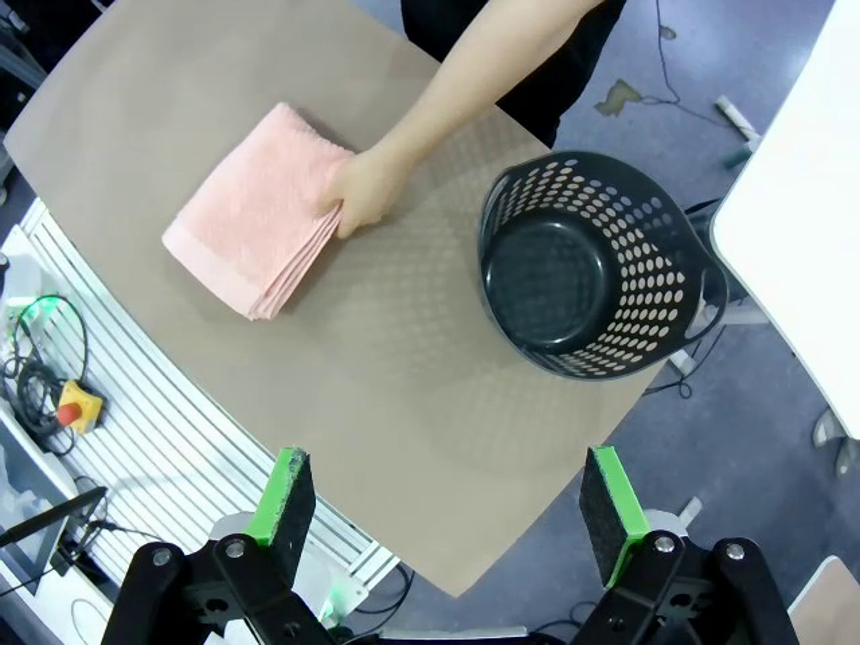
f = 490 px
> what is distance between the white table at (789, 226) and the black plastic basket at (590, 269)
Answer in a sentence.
It's about 421 millimetres.
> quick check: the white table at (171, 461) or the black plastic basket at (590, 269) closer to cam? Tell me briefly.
Should be the black plastic basket.
